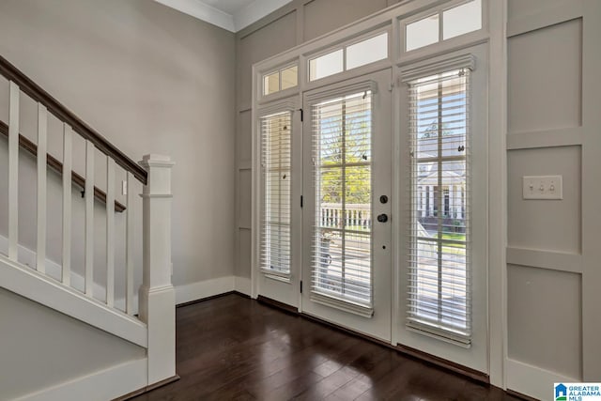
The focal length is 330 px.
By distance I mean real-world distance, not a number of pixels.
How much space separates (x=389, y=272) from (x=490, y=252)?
720 millimetres

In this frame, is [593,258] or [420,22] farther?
[420,22]

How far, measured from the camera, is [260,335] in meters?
2.64

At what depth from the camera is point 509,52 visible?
6.39 ft

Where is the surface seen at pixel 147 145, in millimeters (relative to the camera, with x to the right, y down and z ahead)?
(-1463, -531, 3148)

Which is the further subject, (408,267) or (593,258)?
(408,267)

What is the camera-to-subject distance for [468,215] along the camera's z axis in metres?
2.08

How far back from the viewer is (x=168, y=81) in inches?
130

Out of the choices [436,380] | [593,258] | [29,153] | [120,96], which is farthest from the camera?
[120,96]

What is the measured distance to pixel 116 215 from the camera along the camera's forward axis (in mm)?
2920

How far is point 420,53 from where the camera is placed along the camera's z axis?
229cm

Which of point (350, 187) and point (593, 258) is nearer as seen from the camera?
point (593, 258)

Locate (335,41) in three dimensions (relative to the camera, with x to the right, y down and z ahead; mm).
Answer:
(301, -1355, 2805)

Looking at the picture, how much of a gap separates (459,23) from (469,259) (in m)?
1.53

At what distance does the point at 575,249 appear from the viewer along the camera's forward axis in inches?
68.9

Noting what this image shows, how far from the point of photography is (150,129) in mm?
3164

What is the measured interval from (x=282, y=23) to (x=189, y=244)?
2.47 m

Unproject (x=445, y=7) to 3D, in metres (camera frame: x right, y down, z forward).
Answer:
(0.97, -1.29, 2.20)

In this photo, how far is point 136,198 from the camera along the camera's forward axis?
305 cm

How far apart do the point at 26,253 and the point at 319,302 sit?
7.58 ft

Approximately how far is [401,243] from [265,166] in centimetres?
168

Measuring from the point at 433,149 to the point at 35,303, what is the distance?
2.43 metres

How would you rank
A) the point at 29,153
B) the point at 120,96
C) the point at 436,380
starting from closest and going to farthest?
the point at 436,380 < the point at 29,153 < the point at 120,96
